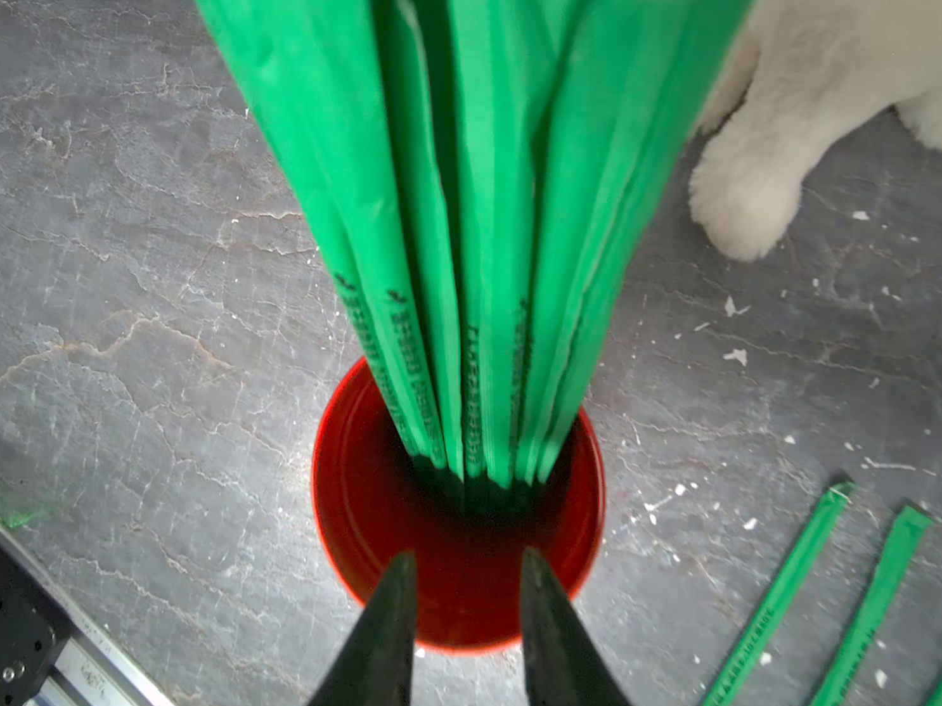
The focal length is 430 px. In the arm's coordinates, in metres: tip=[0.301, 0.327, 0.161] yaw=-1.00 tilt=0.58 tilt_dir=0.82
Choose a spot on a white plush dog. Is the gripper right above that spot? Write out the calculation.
White plush dog: pixel (936, 32)
Spot straight below the gripper: (516, 454)
Error right in the picture ≈ 0.136 m
Error up in the picture ≈ 0.141 m
Picture right, in the arm's axes = (cos(yaw), sin(yaw)) = (cos(-1.00), sin(-1.00)) = (0.540, -0.841)
Picture up, in the arm's axes = (-sin(yaw), cos(yaw)) = (0.841, 0.540)
Move = error right × picture right + error up × picture up = 0.136 × (0.540, -0.841) + 0.141 × (0.841, 0.540) = (0.192, -0.038) m
Target = tip + move = (0.301, 0.327) + (0.192, -0.038) = (0.493, 0.289) m
Length of the move = √(0.192² + (-0.038)²) = 0.196 m
Lined up (within 0.02 m)? 0.196 ≥ 0.02, so no
